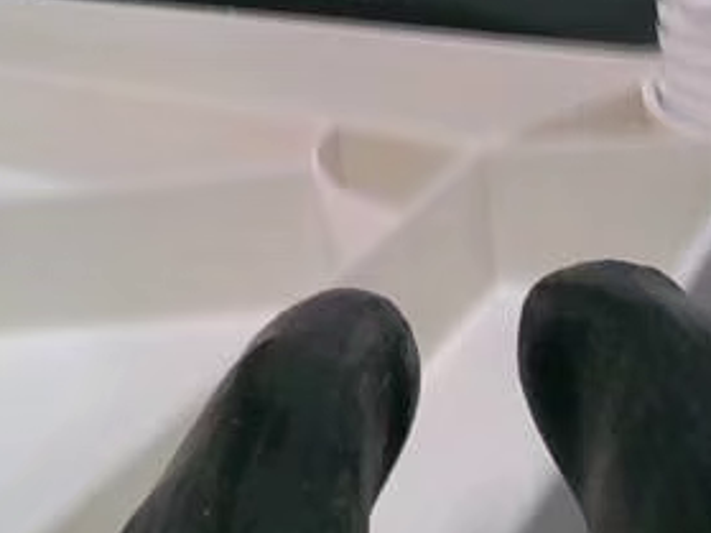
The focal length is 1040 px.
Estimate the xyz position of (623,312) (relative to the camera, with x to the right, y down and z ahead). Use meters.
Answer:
(0.022, 0.004, 0.084)

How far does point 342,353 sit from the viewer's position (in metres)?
0.081

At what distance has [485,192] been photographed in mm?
195

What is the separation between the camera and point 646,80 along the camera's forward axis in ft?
0.676

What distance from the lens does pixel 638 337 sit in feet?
0.263

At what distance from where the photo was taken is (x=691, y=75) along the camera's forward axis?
18.7 cm

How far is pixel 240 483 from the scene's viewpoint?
0.219ft

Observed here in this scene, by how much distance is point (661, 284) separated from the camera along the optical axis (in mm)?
90

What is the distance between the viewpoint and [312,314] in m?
0.089

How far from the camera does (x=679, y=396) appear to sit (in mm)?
72
